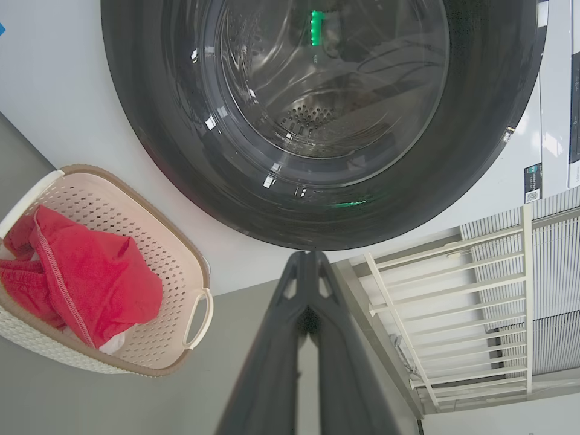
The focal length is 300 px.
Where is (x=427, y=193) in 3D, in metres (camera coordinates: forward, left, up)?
(0.420, -0.201, 0.035)

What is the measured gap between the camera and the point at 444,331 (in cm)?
191.3

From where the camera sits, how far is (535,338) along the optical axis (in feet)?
6.071

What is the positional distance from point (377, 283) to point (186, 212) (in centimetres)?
149.4

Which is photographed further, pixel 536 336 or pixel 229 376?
pixel 536 336

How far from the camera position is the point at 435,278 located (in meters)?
1.705

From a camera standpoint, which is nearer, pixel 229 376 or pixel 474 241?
pixel 229 376

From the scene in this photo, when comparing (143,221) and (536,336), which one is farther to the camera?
(536,336)

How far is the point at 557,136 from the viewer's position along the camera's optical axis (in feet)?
1.181

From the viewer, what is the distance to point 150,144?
45.4 centimetres

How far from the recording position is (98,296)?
15.75 inches

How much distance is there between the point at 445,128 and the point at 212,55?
324 millimetres

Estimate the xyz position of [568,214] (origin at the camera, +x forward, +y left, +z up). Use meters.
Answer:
(1.378, -1.423, 0.018)

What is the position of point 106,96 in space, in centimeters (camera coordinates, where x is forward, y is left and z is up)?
(44.7, 26.7, 17.6)

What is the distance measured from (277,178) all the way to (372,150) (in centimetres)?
15.5

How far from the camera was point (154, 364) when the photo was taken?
1.584ft

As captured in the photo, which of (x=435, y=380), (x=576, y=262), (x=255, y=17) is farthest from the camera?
(x=435, y=380)

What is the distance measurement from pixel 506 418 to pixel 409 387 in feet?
2.502

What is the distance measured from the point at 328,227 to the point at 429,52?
277 mm

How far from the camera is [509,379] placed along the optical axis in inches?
81.26

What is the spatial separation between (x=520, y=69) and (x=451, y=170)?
0.449 feet

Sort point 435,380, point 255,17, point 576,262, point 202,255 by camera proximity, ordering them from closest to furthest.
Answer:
1. point 255,17
2. point 202,255
3. point 576,262
4. point 435,380

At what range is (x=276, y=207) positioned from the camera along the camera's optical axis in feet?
1.599
